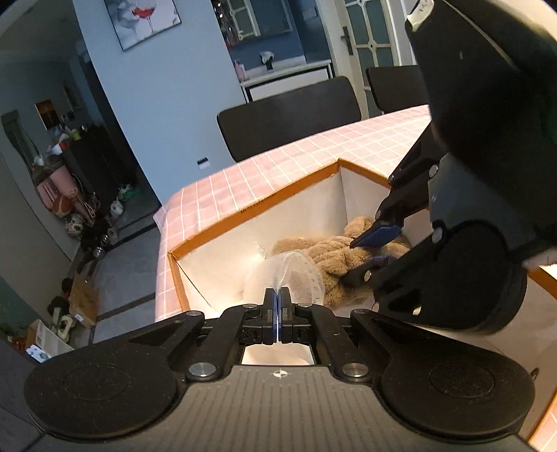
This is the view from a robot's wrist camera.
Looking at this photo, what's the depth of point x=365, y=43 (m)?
1.42
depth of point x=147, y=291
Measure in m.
1.44
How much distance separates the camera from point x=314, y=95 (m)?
0.68
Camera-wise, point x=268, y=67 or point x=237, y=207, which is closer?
point x=237, y=207
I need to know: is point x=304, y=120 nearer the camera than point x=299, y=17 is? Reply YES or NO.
YES
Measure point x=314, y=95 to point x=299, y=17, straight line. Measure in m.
1.87
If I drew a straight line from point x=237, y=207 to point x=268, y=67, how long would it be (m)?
2.13
